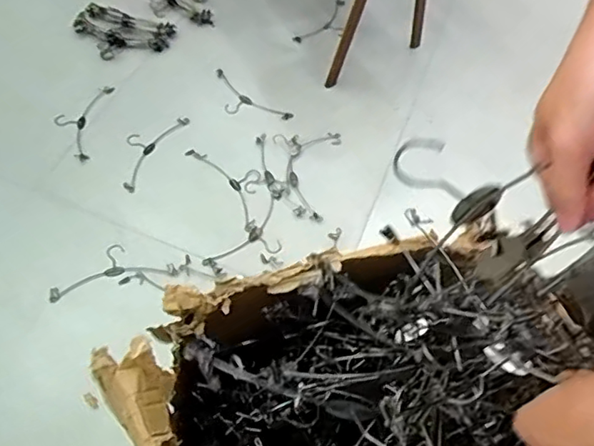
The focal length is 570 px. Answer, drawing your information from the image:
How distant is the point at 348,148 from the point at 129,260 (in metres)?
0.624

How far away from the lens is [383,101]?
5.297 ft

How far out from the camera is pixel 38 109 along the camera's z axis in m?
1.473

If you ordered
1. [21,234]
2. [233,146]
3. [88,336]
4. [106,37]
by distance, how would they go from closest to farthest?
[88,336] < [21,234] < [233,146] < [106,37]

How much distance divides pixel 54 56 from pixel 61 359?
91.0 centimetres

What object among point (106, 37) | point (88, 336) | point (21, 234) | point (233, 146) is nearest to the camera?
point (88, 336)

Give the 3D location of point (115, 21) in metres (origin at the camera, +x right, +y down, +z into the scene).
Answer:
(-0.519, -0.576, 1.628)

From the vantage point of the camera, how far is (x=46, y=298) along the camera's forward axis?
3.957 ft

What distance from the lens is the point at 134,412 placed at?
1.821 ft

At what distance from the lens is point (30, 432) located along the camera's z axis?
105.0 cm

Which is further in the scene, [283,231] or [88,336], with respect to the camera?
[283,231]

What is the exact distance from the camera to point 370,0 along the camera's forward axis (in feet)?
4.793

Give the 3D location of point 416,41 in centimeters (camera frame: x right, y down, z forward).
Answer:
(35.8, -54.2, 170.5)

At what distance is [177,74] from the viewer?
1559 mm

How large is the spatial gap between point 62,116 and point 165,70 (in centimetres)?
29.7

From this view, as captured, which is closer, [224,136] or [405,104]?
[224,136]

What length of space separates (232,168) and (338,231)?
319 mm

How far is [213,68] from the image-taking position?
5.206 feet

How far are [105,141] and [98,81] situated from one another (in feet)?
0.646

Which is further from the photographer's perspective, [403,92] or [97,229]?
[403,92]

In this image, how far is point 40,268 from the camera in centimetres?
123.5

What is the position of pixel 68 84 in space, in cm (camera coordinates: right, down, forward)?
(-60.9, -36.9, 151.9)

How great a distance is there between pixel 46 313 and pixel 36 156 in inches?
16.70
